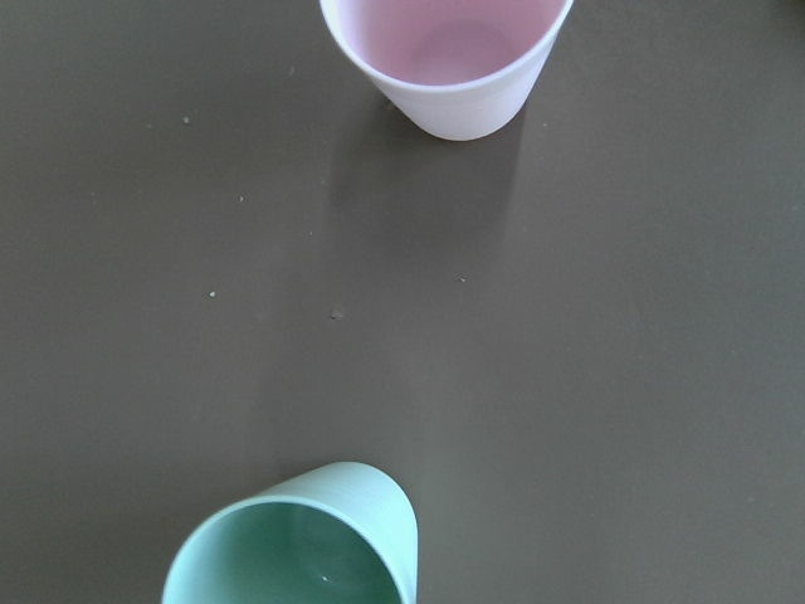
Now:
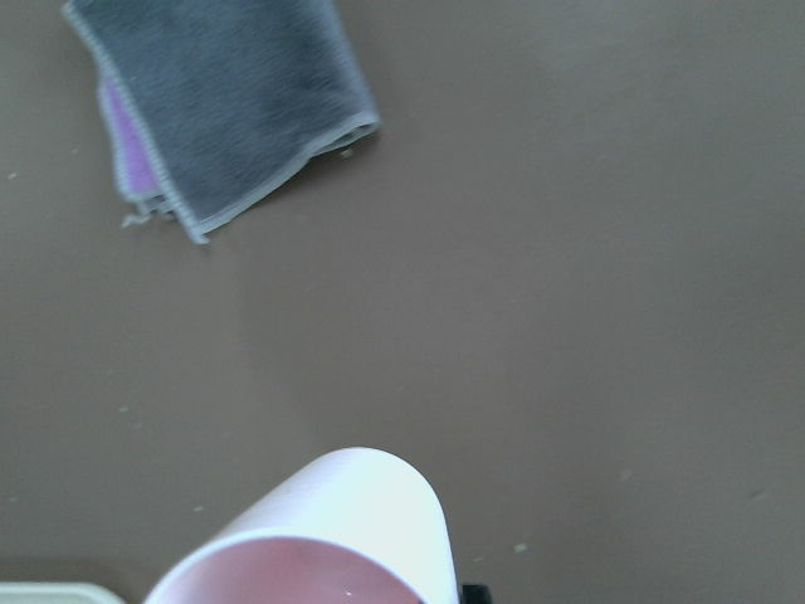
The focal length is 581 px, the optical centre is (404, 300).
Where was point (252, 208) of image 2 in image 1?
out of view
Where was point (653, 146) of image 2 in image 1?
out of view
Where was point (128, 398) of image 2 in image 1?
out of view
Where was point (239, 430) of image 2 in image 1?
out of view
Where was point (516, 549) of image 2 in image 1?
[187, 121]
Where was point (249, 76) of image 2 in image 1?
out of view
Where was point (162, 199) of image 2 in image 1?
out of view
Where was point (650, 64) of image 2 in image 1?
out of view
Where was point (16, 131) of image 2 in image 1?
out of view
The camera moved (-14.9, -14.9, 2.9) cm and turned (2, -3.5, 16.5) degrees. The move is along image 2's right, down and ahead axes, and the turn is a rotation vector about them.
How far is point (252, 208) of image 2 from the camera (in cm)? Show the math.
In image 1: out of view, so can't triangulate
Estimated depth ≈ 27.7 cm
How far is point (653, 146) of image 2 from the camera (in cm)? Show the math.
In image 1: out of view, so can't triangulate
Estimated depth ≈ 23.5 cm
